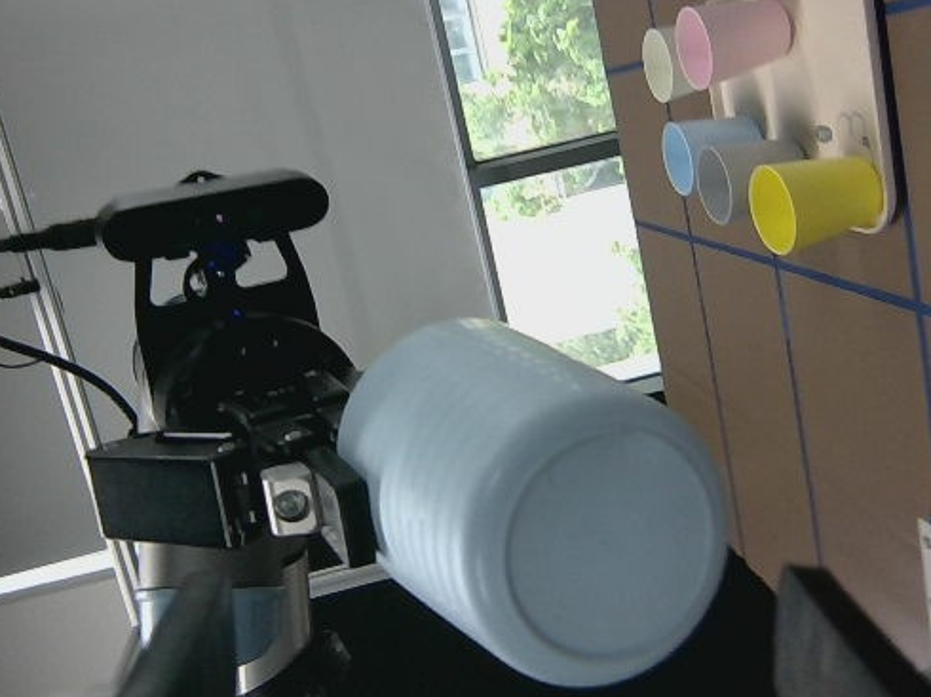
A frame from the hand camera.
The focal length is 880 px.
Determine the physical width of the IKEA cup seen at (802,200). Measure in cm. I'd put it at 7 cm.
